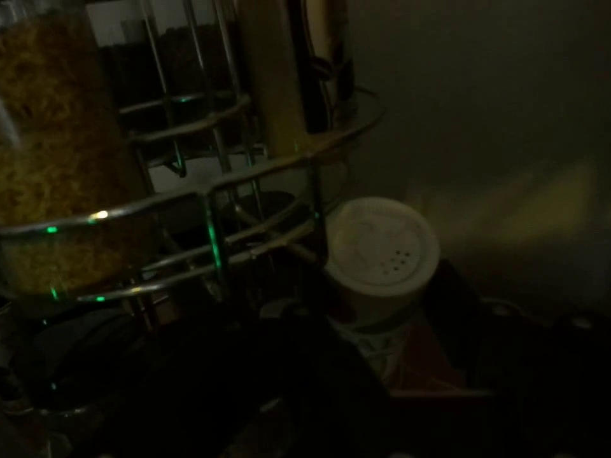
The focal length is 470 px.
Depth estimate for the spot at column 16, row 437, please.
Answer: ~10.2 inches.
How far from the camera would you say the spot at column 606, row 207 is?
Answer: ~10.7 inches.
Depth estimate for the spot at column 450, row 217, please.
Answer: ~13.3 inches.
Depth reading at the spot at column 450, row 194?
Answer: ~13.0 inches.
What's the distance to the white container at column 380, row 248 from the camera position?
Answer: ~6.4 inches.
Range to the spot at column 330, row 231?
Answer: ~6.5 inches.
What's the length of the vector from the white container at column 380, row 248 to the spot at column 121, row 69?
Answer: ~5.1 inches.
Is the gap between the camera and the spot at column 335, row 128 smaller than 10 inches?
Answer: Yep.
